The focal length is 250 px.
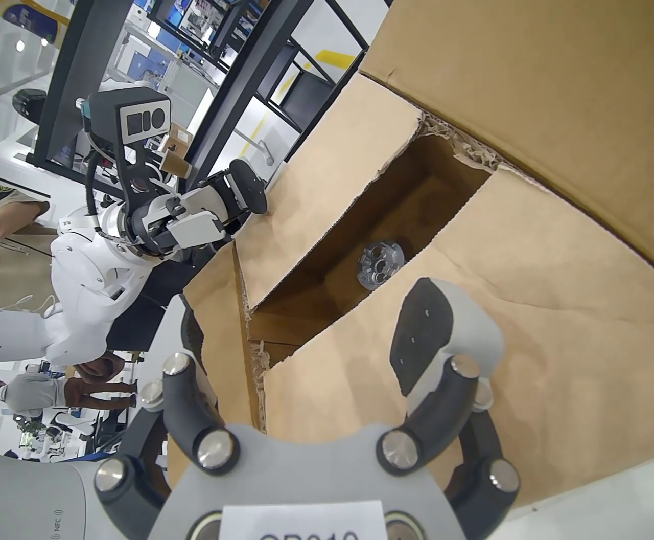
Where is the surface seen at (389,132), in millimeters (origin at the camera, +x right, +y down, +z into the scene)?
(49, -101, 176)

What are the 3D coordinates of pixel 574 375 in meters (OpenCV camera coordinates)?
(0.089, 0.036, 0.081)

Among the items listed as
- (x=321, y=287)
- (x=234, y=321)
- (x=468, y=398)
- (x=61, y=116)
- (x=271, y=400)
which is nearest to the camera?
(x=468, y=398)

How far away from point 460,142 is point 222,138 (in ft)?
2.050

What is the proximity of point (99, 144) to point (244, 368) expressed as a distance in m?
0.233

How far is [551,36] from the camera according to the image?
0.096 m

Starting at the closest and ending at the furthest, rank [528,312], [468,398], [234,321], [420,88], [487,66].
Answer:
[468,398] < [528,312] < [487,66] < [420,88] < [234,321]

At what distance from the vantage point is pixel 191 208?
0.227 meters

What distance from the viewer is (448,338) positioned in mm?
79

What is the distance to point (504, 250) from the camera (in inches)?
4.26

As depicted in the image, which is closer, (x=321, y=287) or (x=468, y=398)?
(x=468, y=398)

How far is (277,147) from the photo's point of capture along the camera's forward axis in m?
1.702

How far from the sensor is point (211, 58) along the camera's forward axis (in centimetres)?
113.3

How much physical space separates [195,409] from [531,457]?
0.116 meters

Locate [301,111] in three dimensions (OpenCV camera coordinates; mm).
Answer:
(-127, -967, 1464)

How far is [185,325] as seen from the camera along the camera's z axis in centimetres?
9.5

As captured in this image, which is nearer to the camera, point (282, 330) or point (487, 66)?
point (487, 66)

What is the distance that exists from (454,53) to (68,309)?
18.77 inches

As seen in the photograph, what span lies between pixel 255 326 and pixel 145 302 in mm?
627

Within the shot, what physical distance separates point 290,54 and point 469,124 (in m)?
1.486

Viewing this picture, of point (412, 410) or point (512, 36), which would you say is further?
point (512, 36)

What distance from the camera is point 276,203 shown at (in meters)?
0.271

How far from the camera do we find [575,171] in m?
0.091
